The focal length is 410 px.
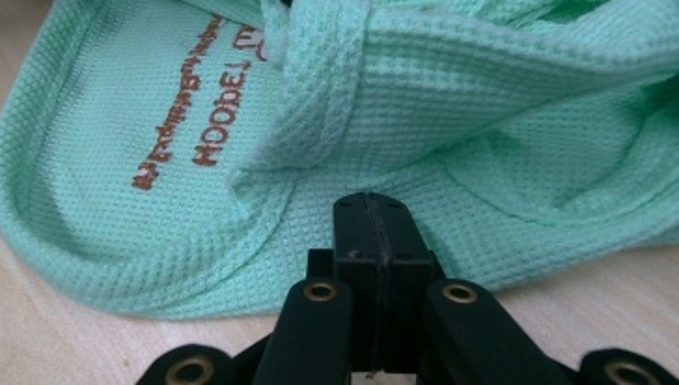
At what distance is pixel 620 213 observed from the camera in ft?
0.310

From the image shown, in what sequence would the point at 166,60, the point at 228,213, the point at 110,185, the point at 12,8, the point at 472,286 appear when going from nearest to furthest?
1. the point at 472,286
2. the point at 228,213
3. the point at 110,185
4. the point at 166,60
5. the point at 12,8

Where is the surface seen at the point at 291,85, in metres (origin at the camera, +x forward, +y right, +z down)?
(0.079, -0.009, -0.021)

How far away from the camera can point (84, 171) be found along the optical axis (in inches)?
5.37

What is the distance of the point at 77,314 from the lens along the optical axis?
11.6 centimetres

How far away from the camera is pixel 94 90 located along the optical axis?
0.157 m

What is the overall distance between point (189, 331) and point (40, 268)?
2.16 inches

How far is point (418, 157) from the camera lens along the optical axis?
0.338 feet

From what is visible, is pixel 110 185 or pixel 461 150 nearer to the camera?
pixel 461 150

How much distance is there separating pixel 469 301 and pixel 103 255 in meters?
0.108

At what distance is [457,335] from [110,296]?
0.321 ft

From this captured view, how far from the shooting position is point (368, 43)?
0.254ft

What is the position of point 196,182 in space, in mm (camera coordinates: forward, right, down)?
(125, -44, -3)

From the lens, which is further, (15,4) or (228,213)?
(15,4)

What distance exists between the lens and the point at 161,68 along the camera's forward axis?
158 millimetres

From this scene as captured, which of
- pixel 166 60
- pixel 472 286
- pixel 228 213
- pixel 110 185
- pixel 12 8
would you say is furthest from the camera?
pixel 12 8

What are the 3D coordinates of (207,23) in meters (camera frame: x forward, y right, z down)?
(0.166, -0.054, -0.070)

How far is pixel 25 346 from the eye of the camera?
113 millimetres

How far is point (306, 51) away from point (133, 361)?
0.309 feet

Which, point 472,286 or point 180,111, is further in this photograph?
point 180,111

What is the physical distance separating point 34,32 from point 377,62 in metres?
0.181

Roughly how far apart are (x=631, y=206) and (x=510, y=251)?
0.030 meters

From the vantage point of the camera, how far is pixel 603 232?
0.092 m
